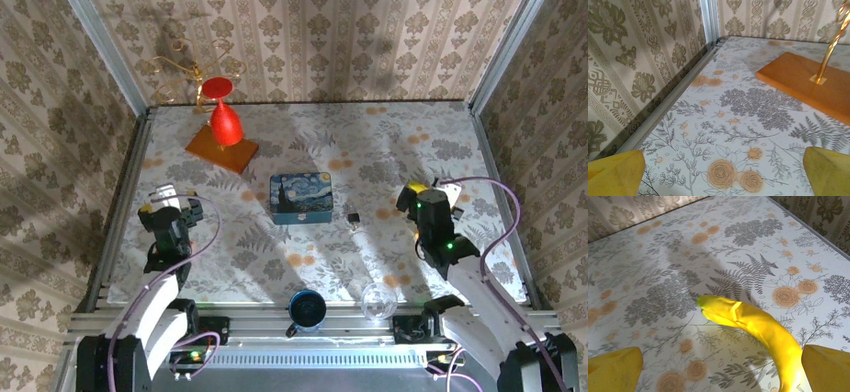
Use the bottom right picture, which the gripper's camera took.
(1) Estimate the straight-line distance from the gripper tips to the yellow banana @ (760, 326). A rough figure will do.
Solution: 93mm from the fingertips.
